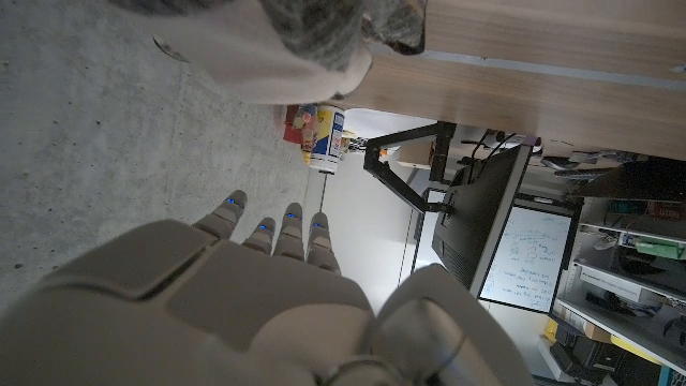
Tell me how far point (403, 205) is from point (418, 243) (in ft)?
1.292

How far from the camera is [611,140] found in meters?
0.470

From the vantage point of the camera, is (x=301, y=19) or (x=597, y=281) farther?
(x=597, y=281)

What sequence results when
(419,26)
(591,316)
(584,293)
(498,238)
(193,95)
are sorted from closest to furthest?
1. (419,26)
2. (193,95)
3. (498,238)
4. (591,316)
5. (584,293)

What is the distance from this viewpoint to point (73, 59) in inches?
10.35

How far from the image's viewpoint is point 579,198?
6.198 feet

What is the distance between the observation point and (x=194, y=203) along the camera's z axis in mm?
506

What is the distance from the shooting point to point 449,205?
85.5cm

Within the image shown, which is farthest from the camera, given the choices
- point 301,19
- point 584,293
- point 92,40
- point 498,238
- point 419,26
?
point 584,293

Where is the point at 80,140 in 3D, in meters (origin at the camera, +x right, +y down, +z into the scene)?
(-0.307, -0.064, 0.284)

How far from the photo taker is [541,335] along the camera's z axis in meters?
2.184

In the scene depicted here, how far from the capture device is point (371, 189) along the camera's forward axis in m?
2.256

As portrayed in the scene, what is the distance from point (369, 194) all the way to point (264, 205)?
1.488 meters

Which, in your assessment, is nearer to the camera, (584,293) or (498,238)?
(498,238)

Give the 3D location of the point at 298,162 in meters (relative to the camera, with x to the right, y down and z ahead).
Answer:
(-0.211, -0.178, 1.254)

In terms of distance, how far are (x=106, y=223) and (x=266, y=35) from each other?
40.9cm

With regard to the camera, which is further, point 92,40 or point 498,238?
point 498,238

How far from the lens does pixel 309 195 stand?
1.701 meters

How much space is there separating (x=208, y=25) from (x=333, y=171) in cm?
82.2

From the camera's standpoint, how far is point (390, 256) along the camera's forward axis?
2.262 meters

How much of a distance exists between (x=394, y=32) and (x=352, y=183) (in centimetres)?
213.2

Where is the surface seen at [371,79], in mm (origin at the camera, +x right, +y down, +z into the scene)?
(57, -188, 406)

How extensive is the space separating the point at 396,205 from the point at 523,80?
6.401 feet
